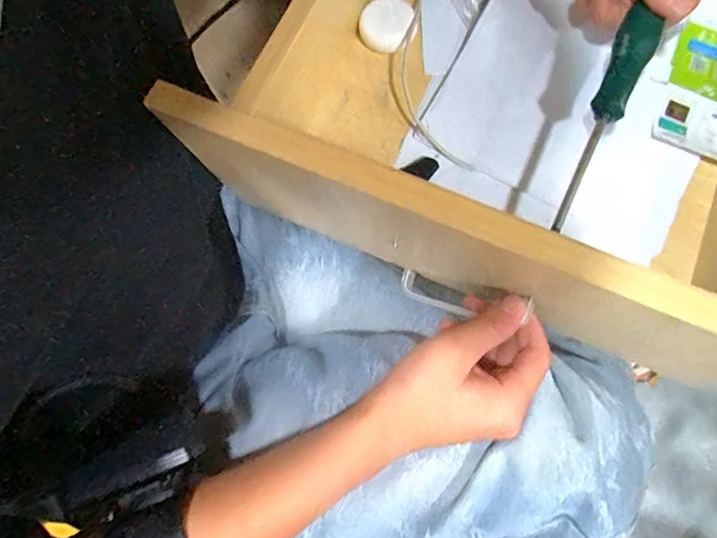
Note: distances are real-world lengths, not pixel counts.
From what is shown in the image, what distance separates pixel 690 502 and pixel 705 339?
811 millimetres

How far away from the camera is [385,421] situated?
278 millimetres

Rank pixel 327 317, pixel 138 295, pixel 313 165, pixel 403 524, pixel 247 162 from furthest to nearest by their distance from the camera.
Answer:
pixel 327 317 > pixel 138 295 > pixel 403 524 > pixel 247 162 > pixel 313 165

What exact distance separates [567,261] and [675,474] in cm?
83.8

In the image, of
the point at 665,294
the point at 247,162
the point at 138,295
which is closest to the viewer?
the point at 665,294

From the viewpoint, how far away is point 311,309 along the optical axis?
1.368 ft

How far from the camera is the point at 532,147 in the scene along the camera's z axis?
36.5cm

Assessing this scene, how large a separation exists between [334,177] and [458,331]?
0.118m

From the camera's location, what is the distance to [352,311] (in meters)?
0.415

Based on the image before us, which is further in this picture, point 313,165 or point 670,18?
point 670,18

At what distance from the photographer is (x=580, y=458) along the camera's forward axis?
276 millimetres

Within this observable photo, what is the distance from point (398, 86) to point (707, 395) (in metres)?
0.899

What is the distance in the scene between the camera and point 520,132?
36.7 centimetres

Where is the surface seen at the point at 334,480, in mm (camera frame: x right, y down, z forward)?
(-12, 116, 273)

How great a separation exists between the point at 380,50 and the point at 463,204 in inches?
8.69

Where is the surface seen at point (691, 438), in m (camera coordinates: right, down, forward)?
(0.606, 0.310, 0.815)

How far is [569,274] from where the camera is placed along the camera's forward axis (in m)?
0.228

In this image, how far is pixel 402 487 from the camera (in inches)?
12.37

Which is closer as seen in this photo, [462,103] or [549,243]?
[549,243]

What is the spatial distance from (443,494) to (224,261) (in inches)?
9.26

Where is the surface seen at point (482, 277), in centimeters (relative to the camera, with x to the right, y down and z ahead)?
(8.3, 0.5, 30.9)

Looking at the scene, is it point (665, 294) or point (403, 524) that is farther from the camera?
point (403, 524)

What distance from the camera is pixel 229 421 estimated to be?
36.0cm
